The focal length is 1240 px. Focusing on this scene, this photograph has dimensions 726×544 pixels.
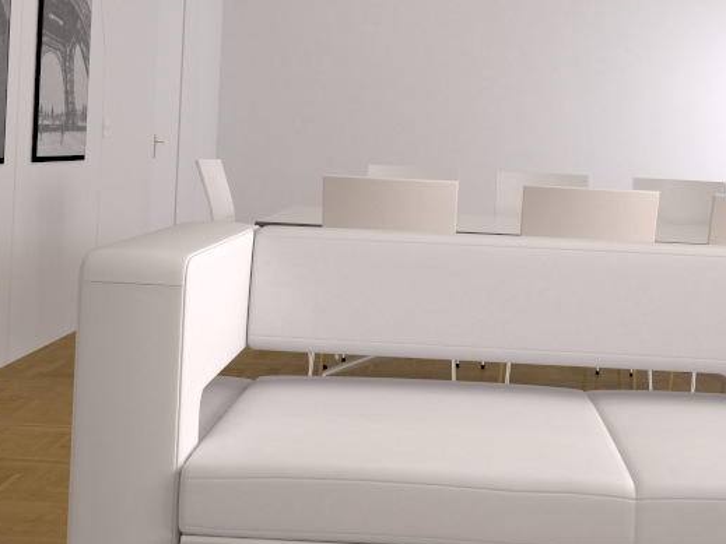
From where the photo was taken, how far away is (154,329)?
81.9 inches

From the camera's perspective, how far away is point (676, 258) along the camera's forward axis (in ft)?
8.69

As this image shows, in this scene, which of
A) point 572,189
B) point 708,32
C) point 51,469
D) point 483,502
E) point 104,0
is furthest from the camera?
point 708,32

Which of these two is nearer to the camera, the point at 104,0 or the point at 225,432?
the point at 225,432

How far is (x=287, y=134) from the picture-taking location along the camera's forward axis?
1075 centimetres

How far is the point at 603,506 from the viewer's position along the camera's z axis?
2045mm

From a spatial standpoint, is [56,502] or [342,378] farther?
[56,502]

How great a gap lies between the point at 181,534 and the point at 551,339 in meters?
0.91

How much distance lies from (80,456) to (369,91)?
8761 mm

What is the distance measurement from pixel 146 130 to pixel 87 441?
575 cm

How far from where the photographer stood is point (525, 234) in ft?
14.3

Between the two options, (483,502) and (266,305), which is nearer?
(483,502)

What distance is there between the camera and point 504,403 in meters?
2.58

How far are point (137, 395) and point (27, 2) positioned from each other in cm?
378

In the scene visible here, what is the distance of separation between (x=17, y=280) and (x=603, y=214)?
272cm

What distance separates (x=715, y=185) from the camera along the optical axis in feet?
20.5

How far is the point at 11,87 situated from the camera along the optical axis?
5.34 metres

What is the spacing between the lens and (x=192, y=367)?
2.15 metres

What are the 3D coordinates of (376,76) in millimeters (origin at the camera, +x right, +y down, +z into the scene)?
(119, -1693, 10647)

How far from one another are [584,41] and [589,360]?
27.1 feet

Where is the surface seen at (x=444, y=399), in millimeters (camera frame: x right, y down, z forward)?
(170, 263, 2602)

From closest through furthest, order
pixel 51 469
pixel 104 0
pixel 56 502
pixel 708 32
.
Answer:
pixel 56 502 → pixel 51 469 → pixel 104 0 → pixel 708 32

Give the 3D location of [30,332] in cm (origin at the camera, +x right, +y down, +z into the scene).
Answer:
(-152, 27, 582)
